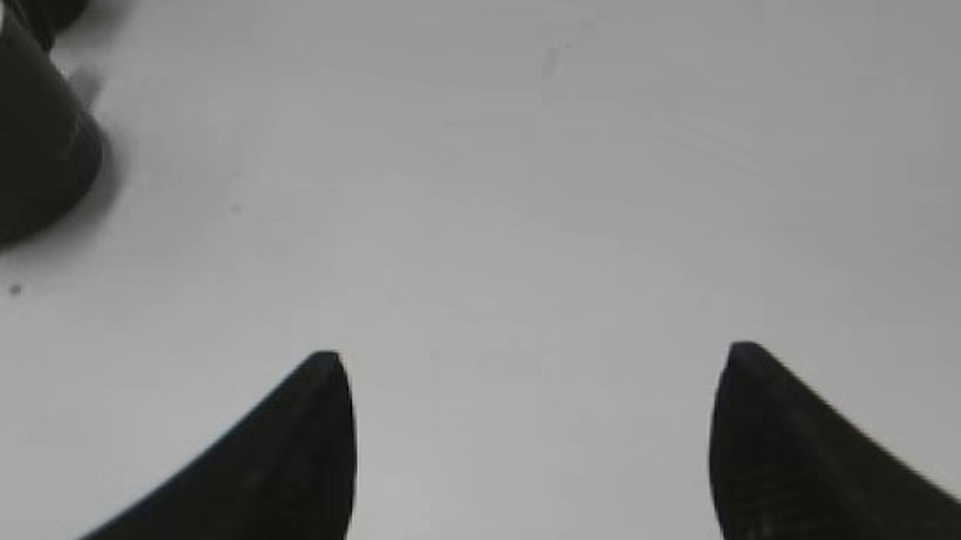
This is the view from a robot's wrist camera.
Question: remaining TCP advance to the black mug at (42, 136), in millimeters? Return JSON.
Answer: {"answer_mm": 266}

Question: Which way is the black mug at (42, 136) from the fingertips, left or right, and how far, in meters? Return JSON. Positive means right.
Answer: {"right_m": -0.211}

